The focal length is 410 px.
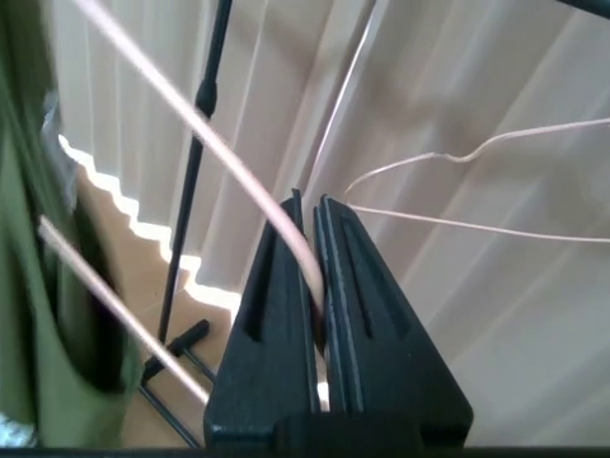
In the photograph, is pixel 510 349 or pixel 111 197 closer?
pixel 510 349

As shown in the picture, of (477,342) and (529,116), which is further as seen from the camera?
(477,342)

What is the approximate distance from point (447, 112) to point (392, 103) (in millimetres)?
95

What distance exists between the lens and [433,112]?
706 millimetres

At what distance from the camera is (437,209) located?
77.7 centimetres

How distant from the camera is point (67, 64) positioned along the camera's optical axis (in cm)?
115.3

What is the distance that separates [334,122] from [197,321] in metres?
0.721

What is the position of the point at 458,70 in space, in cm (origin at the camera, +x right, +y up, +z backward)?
(23.7, 24.6, -65.6)

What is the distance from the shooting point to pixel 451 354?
0.919m

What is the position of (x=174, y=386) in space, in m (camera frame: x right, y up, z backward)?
(-0.341, -0.411, -1.061)

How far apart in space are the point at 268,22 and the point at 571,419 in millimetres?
972

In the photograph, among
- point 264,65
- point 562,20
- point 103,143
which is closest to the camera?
point 562,20

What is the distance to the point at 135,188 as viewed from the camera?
1.276m

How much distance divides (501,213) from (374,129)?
264 millimetres

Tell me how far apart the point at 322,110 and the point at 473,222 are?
0.349 metres

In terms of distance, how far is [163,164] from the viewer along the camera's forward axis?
1.139m

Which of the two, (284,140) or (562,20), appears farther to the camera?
(284,140)

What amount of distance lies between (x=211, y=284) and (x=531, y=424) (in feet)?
2.885

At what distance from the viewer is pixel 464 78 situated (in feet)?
2.155

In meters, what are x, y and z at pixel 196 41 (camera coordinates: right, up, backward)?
(-0.231, 0.398, -0.863)

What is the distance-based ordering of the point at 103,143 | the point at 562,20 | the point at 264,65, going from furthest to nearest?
1. the point at 103,143
2. the point at 264,65
3. the point at 562,20

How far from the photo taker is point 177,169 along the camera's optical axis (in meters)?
1.134

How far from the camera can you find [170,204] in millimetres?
1217
